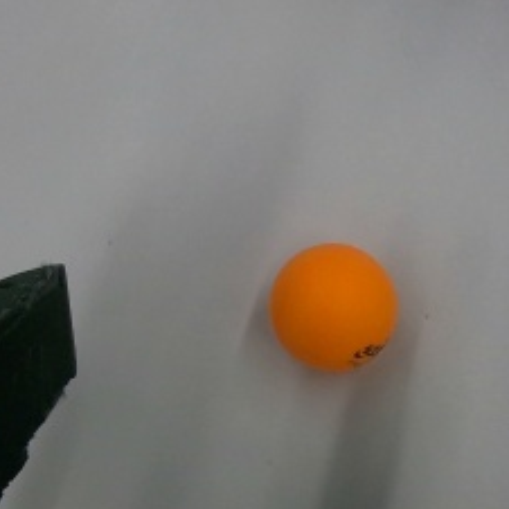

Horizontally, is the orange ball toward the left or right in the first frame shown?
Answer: Right.
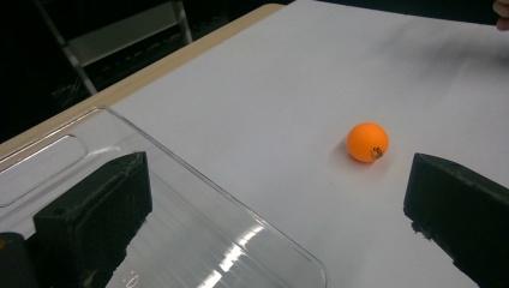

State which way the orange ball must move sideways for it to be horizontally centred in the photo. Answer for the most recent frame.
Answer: Left.
